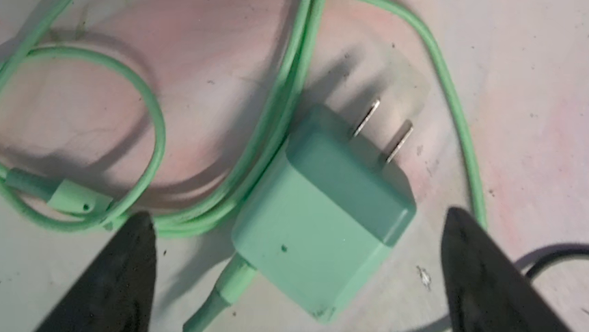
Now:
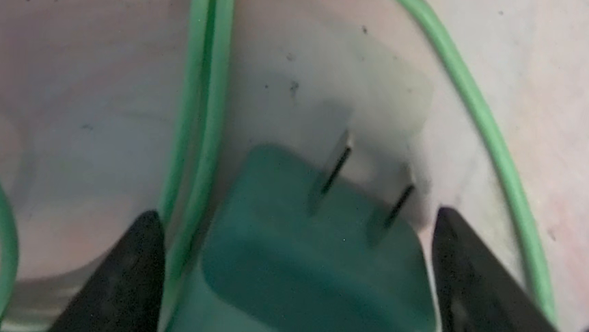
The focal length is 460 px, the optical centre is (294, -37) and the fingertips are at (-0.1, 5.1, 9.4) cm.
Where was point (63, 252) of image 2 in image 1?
[175, 167]
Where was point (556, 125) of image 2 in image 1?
[499, 121]
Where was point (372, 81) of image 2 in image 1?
[393, 78]
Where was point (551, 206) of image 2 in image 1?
[492, 173]
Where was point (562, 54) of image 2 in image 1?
[505, 77]
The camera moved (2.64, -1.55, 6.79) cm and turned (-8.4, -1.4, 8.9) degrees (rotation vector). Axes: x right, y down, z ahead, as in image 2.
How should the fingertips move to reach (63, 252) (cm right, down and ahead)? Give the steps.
Match in image 1: (175, 167)
Lens distortion: small
With the camera's turn undone = (175, 167) rotated by (8.4, 1.4, -8.9) degrees = (219, 104)
Shift in x = 219 - 63 = 156 px
Pixels from centre = 219 - 294 = -75 px
Depth = (focal length × move right - pixels from centre × move ahead) / shift = (460 × 2.64 - (-75) × 6.79) / 156 = (1214.4 - (-509.25)) / 156 = 1723.65 / 156 = 11.0 cm
Right of the camera ≈ -5.5 cm
Down from the camera ≈ 6.4 cm
From the fingertips = (right, down, depth) - fingertips = (-5.5, 6.4, 11.0) - (-0.1, 5.1, 9.4) = (-5.4, 1.3, 1.6) cm
Between the fingers? no
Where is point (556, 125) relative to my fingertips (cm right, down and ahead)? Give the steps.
Match in image 1: (499, 121)
Lens distortion: small
With the camera's turn undone = (499, 121) rotated by (8.4, 1.4, -8.9) degrees = (522, 17)
Shift in y = 17 - 125 = -108 px
Pixels from centre = 17 - (-37) = 54 px
Depth = (focal length × move down - pixels from centre × move ahead) / shift = (460 × (-1.55) - 54 × 6.79) / (-108) = (-713 - 366.66) / (-108) = -1079.66 / (-108) = 10.0 cm
Right of the camera ≈ 5.7 cm
Down from the camera ≈ 3.3 cm
From the fingertips = (right, down, depth) - fingertips = (5.7, 3.3, 10.0) - (-0.1, 5.1, 9.4) = (5.8, -1.8, 0.6) cm
Between the fingers? no
